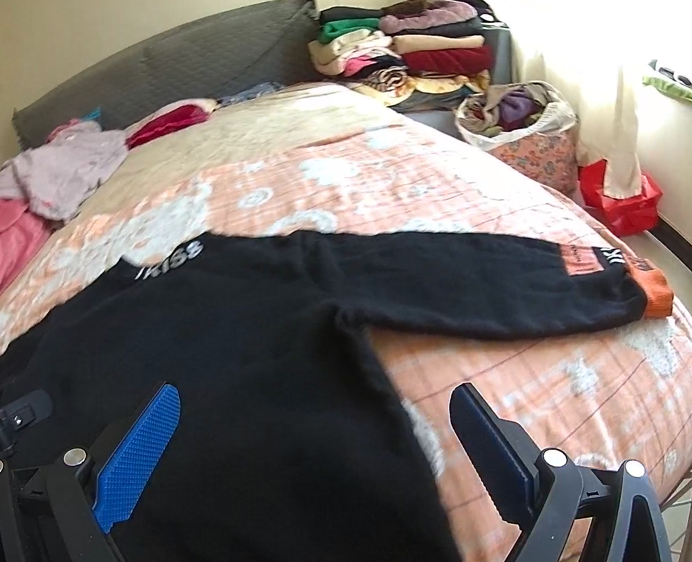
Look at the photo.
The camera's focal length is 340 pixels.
| the surface at (385, 275) camera depth | 29.7 centimetres. |
| depth of the clothes bag @ (519, 126) | 118.1 centimetres. |
| lens-to-surface at (100, 319) distance | 30.5 centimetres. |
| camera-to-surface at (336, 460) distance | 17.3 centimetres. |
| viewer distance to the surface at (193, 23) | 146.3 centimetres. |
| the surface at (89, 423) camera range | 19.9 centimetres. |
